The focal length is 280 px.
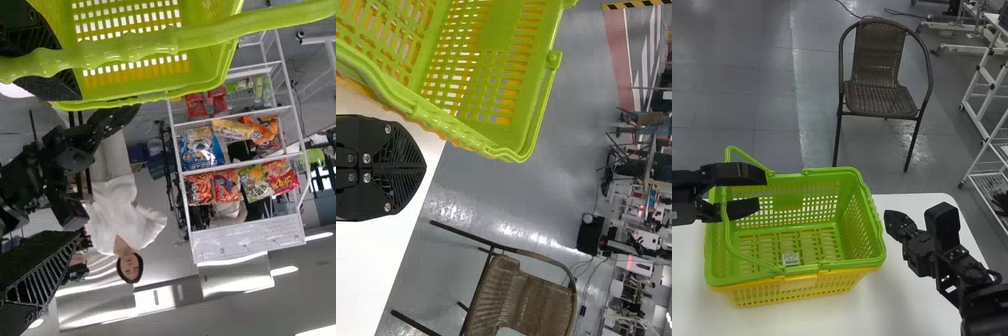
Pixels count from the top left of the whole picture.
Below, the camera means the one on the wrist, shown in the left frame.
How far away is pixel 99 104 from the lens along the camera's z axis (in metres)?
0.44

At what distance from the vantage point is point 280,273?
512.8 centimetres

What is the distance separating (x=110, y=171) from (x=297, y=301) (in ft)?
11.17

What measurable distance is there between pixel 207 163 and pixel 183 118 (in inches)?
76.04

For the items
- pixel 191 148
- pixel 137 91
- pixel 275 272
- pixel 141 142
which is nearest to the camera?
pixel 137 91

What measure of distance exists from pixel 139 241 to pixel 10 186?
1701 millimetres

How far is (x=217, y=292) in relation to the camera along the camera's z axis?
3707 mm

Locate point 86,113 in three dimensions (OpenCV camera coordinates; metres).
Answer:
(-0.784, -0.524, 2.661)

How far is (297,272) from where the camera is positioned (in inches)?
196.66

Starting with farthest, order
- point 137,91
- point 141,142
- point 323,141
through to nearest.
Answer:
point 141,142 → point 323,141 → point 137,91

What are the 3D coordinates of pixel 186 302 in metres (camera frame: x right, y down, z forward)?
(0.241, 1.809, 3.682)

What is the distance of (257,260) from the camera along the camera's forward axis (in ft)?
12.20

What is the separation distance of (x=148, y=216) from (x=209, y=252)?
0.68 meters

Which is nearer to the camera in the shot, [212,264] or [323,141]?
[323,141]

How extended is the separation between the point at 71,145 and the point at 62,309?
12.768 ft

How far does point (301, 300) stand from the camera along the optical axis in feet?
12.59

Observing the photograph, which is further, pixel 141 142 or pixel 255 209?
pixel 141 142

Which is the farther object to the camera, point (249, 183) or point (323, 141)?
point (323, 141)

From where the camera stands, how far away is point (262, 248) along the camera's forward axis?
5.452 feet

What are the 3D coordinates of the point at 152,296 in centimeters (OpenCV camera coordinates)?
(-19.8, 170.3, 365.0)

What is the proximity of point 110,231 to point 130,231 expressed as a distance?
148mm

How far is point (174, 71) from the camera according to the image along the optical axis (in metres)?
0.43

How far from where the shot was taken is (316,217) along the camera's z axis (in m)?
8.78
